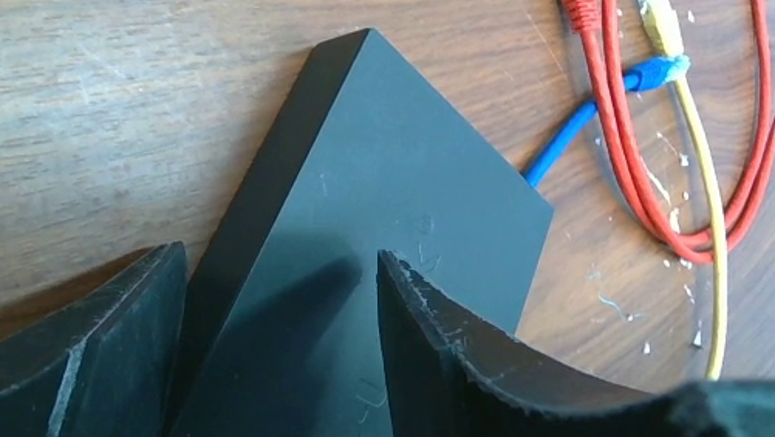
To reach the yellow plug seen at (659,17), the hand has to go right.
